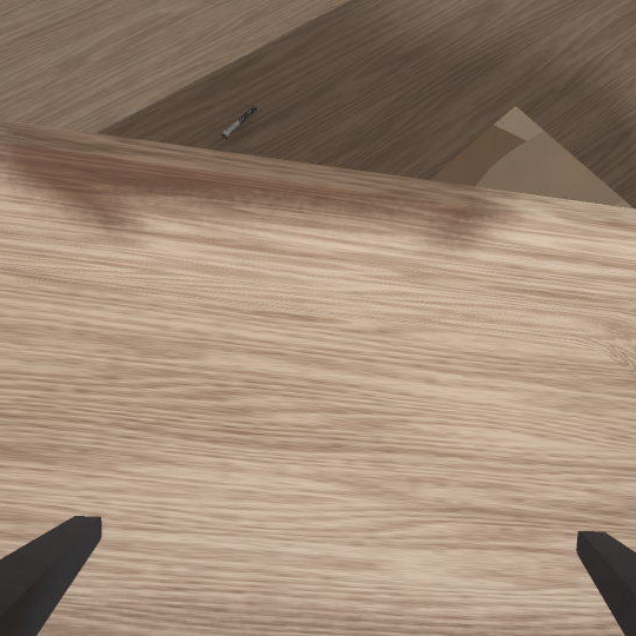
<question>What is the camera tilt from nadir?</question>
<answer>~20 deg</answer>
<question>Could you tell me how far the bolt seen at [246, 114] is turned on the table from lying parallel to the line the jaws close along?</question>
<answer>~54 deg</answer>
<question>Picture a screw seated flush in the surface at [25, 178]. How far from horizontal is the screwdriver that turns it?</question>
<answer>~0 deg</answer>
